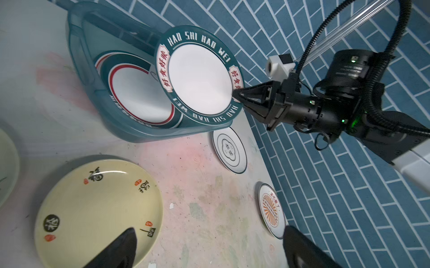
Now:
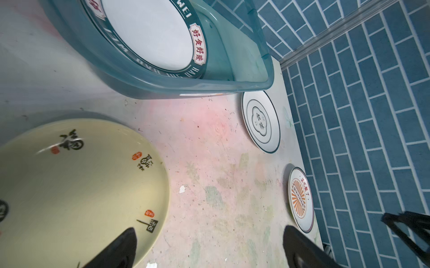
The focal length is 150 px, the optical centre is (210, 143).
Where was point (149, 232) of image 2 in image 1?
[149, 237]
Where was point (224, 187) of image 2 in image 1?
[204, 203]
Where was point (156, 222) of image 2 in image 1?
[154, 229]
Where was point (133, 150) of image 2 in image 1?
[135, 178]
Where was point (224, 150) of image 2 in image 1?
[202, 174]
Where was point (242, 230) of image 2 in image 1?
[222, 238]
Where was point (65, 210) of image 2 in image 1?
[92, 222]
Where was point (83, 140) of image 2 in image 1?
[102, 173]
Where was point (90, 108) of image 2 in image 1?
[106, 152]
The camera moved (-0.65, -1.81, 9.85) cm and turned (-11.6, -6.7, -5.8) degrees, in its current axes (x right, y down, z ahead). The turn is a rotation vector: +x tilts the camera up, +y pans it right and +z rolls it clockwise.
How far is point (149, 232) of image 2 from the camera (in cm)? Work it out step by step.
Match in image 1: (149, 237)
Lens distortion: small, but non-square pixels can throw off triangulation
Estimated depth ~ 17.7 cm
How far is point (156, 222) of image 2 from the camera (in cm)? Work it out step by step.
Match in image 1: (154, 229)
Lens distortion: small, but non-square pixels can throw off triangulation
Estimated depth ~ 18.3 cm
